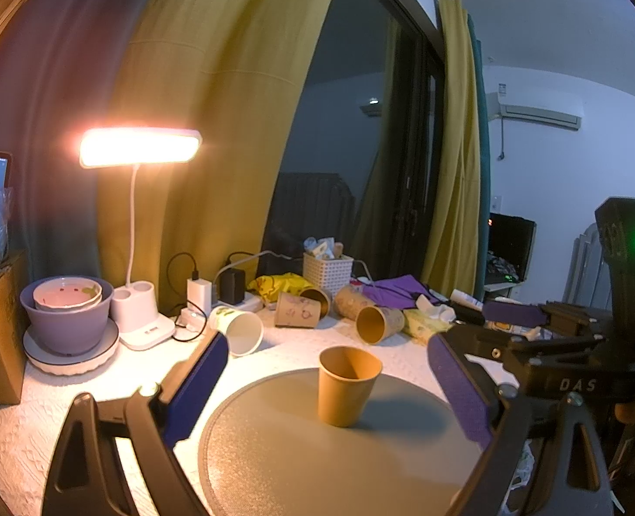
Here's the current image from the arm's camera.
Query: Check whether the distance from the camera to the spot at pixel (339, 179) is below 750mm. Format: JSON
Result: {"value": false}
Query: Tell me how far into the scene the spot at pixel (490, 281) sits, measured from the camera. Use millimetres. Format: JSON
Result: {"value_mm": 1251}
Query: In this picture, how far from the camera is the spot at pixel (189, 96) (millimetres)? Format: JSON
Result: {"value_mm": 347}
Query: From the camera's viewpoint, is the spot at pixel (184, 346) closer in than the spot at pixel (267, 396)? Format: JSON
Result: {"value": false}
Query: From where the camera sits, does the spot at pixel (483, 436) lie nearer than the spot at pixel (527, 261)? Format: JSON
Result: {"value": true}
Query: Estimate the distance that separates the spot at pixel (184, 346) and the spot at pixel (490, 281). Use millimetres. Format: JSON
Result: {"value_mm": 1462}
